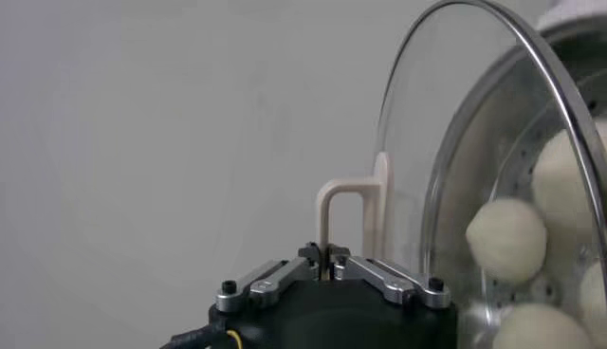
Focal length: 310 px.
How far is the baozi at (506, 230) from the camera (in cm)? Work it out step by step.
True size ≈ 7.7 cm
Edge pixels: (506, 198), (506, 283)
Size in pixels = 283 − 198 = 85 px
Depth = focal length × true size / size in pixels = 310 × 7.7 / 85 = 28.1 cm
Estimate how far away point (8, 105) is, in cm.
51.7
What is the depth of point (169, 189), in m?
0.518
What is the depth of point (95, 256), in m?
0.523
